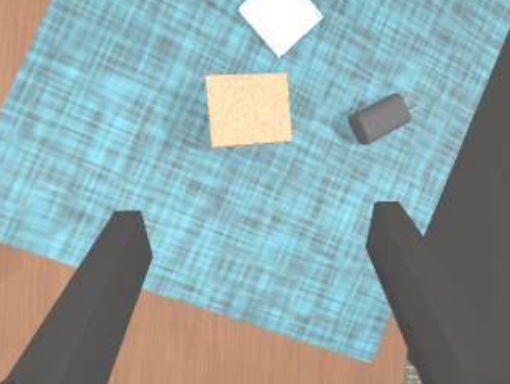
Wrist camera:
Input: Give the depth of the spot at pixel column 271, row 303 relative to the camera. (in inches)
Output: About 12.4 inches.
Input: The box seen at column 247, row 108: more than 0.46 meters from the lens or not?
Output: no
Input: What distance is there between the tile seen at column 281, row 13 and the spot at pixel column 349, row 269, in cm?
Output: That's roughly 25.1 centimeters.
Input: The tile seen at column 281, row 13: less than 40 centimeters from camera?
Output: yes
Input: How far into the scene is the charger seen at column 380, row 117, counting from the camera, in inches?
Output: About 11.1 inches.
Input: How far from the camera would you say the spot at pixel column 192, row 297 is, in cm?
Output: About 30.5 centimeters from the camera.
